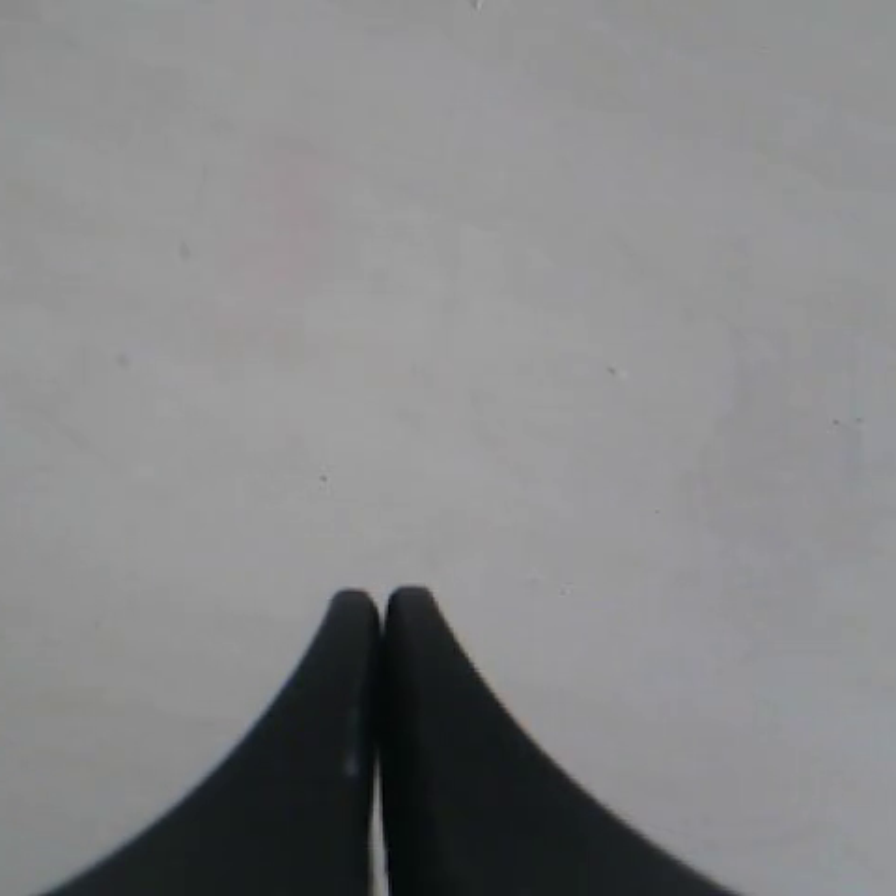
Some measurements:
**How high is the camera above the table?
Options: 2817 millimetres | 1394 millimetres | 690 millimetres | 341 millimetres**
341 millimetres

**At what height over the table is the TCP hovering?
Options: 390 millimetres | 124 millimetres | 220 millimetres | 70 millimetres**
220 millimetres

